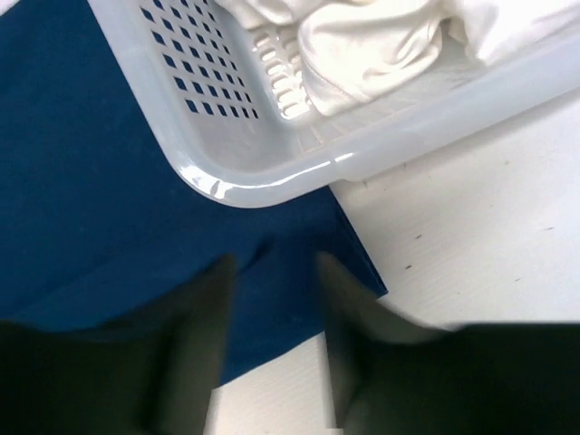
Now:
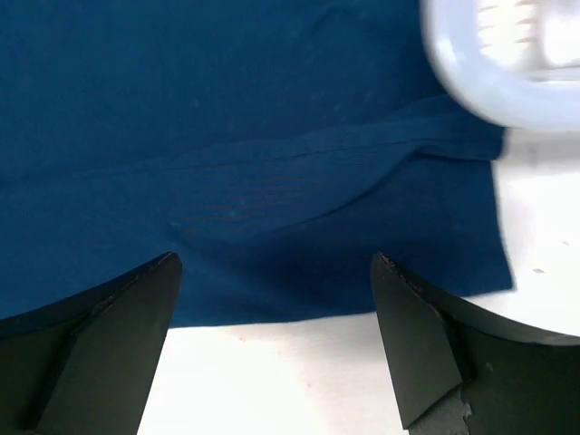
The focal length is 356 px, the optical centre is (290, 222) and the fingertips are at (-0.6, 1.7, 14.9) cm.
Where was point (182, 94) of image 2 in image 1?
[68, 225]
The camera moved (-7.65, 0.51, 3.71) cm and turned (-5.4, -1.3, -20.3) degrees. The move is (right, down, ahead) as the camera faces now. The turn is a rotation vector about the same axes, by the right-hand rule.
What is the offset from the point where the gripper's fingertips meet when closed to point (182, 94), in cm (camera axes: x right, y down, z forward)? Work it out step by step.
Same point in image 1: (68, 225)
Lens distortion: small
Without the rotation = (68, 225) rotated by (5.4, 1.3, 20.3) degrees = (95, 116)
Shift in x = 95 - 182 = -87 px
Pixels from centre = 95 - 290 = -195 px
Depth = (focal length · move right - pixels from centre · move ahead) / shift = (356 · (-7.65) - (-195) · 3.71) / (-87) = (-2723.4 - (-723.45)) / (-87) = -1999.95 / (-87) = 23.0 cm
Right of the camera = (x - centre x) · depth / focal length = (182 - 290) · 23.0 / 356 = -7.0 cm
Down from the camera = (y - centre y) · depth / focal length = (94 - 222) · 23.0 / 356 = -8.3 cm
From the fingertips = (right, down, depth) - fingertips = (-7.0, -8.3, 23.0) - (-0.6, 1.7, 14.9) = (-6.4, -10.0, 8.1) cm
Between the fingers? no
